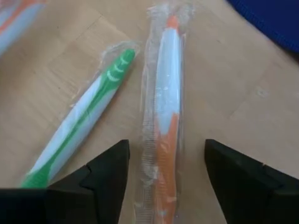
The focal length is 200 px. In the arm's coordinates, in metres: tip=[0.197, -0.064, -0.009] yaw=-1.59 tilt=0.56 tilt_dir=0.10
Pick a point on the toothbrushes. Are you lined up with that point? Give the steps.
Toothbrushes: at (161, 106)
Where the gripper would land: (166, 147)
Error right in the image ~ -0.002 m
Error up in the image ~ 0.021 m
Image right, in the arm's axes = (cos(yaw), sin(yaw)) = (cos(-1.59), sin(-1.59)) = (-0.019, -1.000)
Image up, in the arm's axes = (-sin(yaw), cos(yaw)) = (1.000, -0.019)
Move = error right * image right + error up * image up = -0.002 * (-0.019, -1.000) + 0.021 * (1.000, -0.019) = (0.021, 0.002) m
Target = tip + move = (0.197, -0.064) + (0.021, 0.002) = (0.218, -0.062) m
Length of the move = sqrt(0.021**2 + 0.002**2) = 0.021 m
Lined up (within 0.02 m)? 0.021 >= 0.02, so no
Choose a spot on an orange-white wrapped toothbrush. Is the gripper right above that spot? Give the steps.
Orange-white wrapped toothbrush: at (166, 93)
Where the gripper would land: (166, 147)
Error right in the image ~ 0.000 m
Error up in the image ~ 0.027 m
Image right, in the arm's axes = (cos(yaw), sin(yaw)) = (cos(-1.59), sin(-1.59)) = (-0.019, -1.000)
Image up, in the arm's axes = (-sin(yaw), cos(yaw)) = (1.000, -0.019)
Move = error right * image right + error up * image up = 0.000 * (-0.019, -1.000) + 0.027 * (1.000, -0.019) = (0.027, -0.001) m
Target = tip + move = (0.197, -0.064) + (0.027, -0.001) = (0.224, -0.065) m
Length of the move = sqrt(0.027**2 + (-0.001)**2) = 0.027 m
Lined up (within 0.02 m)? 0.027 >= 0.02, so no
